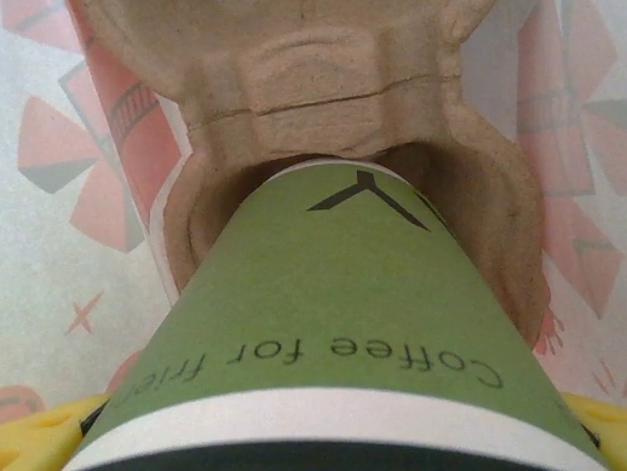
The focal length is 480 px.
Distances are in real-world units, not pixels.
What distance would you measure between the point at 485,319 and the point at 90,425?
65mm

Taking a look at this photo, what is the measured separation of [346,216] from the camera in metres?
0.09

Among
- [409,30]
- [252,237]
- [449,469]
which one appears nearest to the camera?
[449,469]

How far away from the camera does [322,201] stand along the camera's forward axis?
96 millimetres

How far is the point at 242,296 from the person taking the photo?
70 millimetres

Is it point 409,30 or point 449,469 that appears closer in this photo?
point 449,469

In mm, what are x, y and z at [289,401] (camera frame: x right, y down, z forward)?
(-2, 17, 50)

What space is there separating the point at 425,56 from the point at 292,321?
0.09 metres

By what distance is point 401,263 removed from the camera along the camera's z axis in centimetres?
7.6

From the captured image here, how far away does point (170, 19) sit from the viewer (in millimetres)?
123

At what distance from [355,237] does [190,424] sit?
43 mm

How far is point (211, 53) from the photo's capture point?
12.3cm

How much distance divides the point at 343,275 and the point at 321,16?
0.08 meters

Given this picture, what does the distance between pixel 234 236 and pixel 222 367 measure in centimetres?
4.2

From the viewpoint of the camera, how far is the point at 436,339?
60 millimetres

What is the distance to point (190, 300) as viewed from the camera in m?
0.08

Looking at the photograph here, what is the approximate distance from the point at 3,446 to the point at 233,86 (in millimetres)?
91

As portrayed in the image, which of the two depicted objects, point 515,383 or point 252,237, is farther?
point 252,237

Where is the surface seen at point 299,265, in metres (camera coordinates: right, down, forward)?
(-0.002, 0.005, 0.075)

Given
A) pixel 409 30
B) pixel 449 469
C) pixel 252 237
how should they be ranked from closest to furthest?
pixel 449 469, pixel 252 237, pixel 409 30

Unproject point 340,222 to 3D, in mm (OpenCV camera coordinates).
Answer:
(5, -2, 87)

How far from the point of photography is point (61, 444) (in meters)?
0.07

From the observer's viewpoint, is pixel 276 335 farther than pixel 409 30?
No
